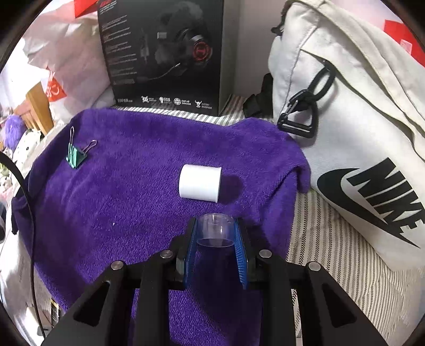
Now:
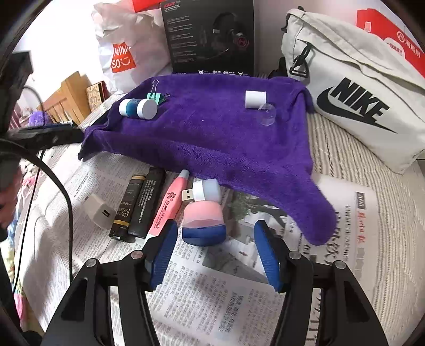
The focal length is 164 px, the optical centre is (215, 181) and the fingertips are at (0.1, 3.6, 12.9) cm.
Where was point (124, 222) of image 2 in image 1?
out of view
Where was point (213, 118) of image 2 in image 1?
[129, 218]
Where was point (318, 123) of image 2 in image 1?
[311, 213]
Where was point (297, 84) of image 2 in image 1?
[290, 147]
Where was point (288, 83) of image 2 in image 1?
[272, 141]
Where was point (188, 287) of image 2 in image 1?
out of view
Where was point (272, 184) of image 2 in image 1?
out of view
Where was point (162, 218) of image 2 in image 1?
out of view
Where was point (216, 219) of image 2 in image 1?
out of view
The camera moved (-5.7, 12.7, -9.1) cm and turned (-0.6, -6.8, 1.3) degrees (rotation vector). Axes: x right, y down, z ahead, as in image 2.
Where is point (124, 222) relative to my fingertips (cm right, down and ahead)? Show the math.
Match in image 1: out of view, so can't triangulate
Depth ≈ 13.8 cm
Right of the camera ≈ -8.9 cm
Down from the camera ≈ 4.0 cm
From the fingertips = (right, down, depth) - fingertips = (-8.9, 4.0, 13.8) - (0.1, 3.6, 12.9) = (-9.0, 0.4, 0.9) cm
Would closing now pinch that exact spot? no
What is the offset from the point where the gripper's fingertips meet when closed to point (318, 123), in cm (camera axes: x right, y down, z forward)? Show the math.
Match in image 1: (311, 213)
Lens distortion: too large to triangulate
Depth ≈ 21.7 cm
Right of the camera ≈ 16.7 cm
Down from the camera ≈ -9.3 cm
From the fingertips = (right, down, depth) - fingertips = (16.7, -9.3, 21.7) - (0.1, 3.6, 12.9) = (16.6, -12.9, 8.8) cm
Would closing now pinch that exact spot? no
